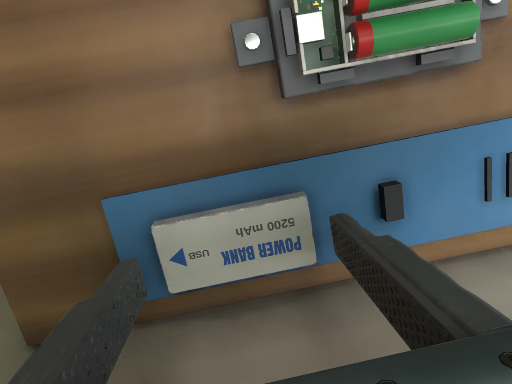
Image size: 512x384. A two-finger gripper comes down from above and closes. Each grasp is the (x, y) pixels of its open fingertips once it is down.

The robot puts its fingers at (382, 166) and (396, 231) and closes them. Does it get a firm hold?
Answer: Yes

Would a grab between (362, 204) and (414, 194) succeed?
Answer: Yes

